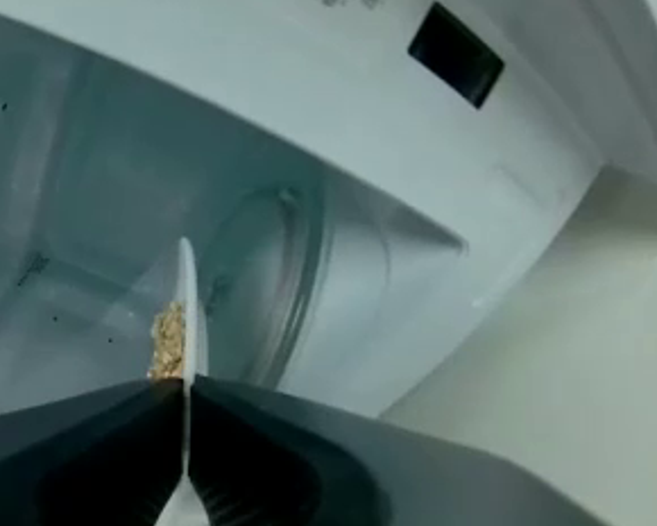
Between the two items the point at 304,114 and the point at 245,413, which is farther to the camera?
the point at 245,413

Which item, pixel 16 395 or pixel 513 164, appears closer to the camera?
pixel 513 164

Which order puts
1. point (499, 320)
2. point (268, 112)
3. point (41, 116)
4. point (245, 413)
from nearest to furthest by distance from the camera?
1. point (268, 112)
2. point (245, 413)
3. point (499, 320)
4. point (41, 116)

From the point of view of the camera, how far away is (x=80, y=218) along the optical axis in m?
0.294

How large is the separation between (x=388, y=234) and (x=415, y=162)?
1.87 inches

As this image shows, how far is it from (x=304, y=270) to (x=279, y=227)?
0.046 meters

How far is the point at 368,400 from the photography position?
131 millimetres

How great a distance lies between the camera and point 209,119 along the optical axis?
27.2cm

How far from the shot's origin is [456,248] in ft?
0.330

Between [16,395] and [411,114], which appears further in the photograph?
[16,395]

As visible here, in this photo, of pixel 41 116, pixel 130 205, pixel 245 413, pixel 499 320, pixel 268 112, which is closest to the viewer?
pixel 268 112

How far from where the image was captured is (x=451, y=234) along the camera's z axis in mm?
96

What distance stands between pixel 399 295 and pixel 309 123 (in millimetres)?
67

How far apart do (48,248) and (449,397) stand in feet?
1.292

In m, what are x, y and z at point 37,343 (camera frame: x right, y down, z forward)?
(-0.269, 0.089, 0.248)

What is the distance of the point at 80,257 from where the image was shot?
0.321 meters

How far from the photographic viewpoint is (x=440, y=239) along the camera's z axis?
105mm

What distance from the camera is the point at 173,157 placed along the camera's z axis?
285mm

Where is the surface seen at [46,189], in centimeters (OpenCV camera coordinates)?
(-26.3, -6.7, 24.5)

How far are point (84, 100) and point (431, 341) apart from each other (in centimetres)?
31.0

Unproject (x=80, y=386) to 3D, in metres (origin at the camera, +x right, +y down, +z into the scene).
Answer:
(-0.220, 0.126, 0.257)

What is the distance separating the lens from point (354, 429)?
0.085m

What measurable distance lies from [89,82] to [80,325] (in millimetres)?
255
